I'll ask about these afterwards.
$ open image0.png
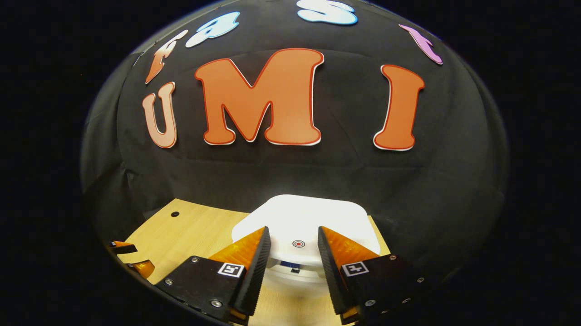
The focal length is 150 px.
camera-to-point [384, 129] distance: 324 millimeters
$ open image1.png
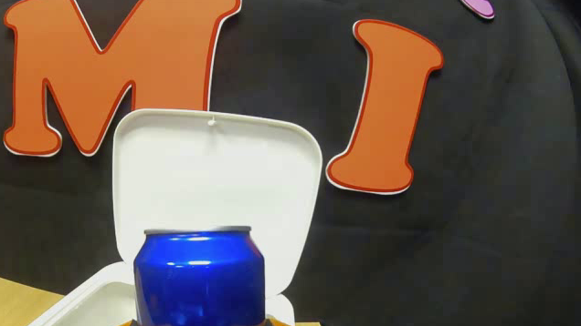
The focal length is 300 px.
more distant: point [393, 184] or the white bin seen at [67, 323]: Point [393, 184]
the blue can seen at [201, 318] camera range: 90 millimeters
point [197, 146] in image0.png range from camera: 401 millimeters
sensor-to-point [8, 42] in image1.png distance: 233 millimeters
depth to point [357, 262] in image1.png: 506 millimeters
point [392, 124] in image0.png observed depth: 311 millimeters
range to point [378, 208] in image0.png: 521 millimeters
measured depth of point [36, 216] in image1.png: 347 millimeters
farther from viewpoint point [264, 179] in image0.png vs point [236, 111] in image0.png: Point [264, 179] in image0.png
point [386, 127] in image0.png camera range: 322 millimeters
